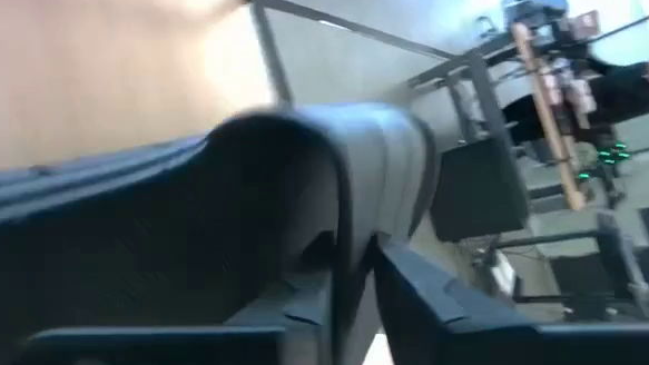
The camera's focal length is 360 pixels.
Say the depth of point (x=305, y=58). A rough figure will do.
1.9 m, roughly.
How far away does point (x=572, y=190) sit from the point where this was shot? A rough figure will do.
Its depth is about 2.2 m.
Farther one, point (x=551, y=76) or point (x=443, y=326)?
Point (x=551, y=76), it's more distant.
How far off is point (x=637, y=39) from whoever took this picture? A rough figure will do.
3.1 m, roughly.
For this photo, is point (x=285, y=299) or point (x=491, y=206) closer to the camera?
Point (x=285, y=299) is nearer the lens.
